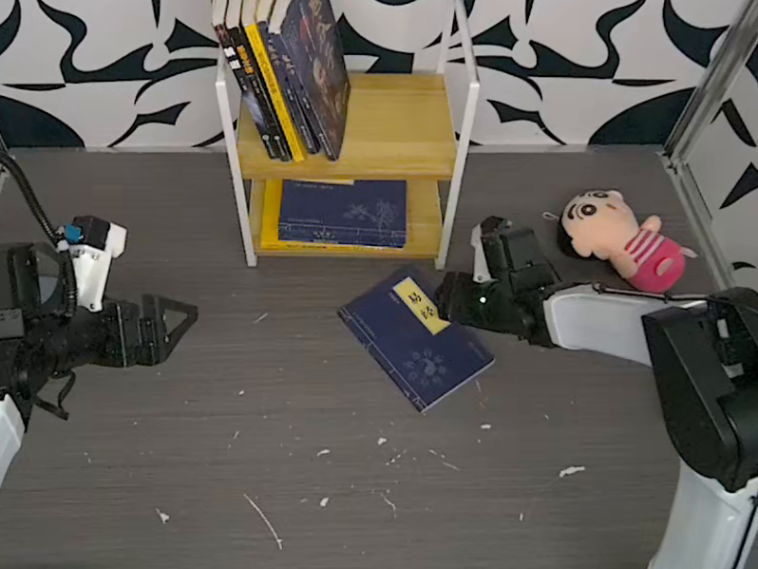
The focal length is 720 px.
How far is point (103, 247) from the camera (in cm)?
71.8
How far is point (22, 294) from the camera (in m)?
0.630
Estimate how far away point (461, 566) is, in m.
0.816
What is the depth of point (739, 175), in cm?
112.7
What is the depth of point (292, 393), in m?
0.967
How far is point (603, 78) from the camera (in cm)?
118.6
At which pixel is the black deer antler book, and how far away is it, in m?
(263, 98), 0.860 m
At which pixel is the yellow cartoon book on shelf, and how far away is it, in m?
(272, 237), 1.063 m
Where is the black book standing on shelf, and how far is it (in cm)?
(226, 35), 80.0 cm
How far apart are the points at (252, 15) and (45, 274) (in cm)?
36.0
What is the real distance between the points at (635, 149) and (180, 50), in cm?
81.1
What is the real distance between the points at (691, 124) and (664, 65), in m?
0.135
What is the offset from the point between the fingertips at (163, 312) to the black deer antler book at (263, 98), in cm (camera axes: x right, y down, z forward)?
10.6, -24.7, 6.6
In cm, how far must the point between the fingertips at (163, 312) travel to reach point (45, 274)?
16.6
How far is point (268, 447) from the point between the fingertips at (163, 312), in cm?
24.5
